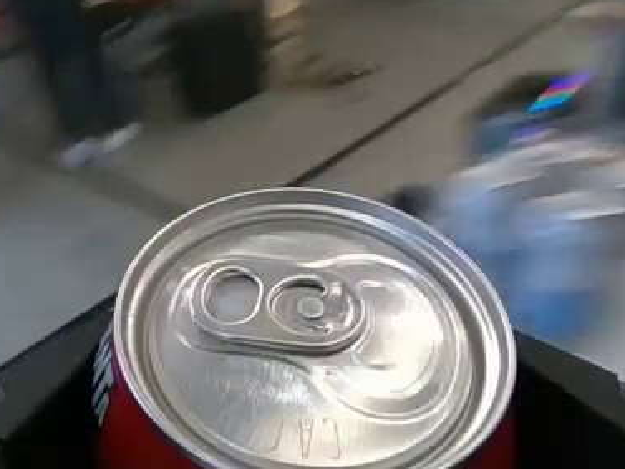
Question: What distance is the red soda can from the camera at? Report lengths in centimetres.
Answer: about 7.4 cm

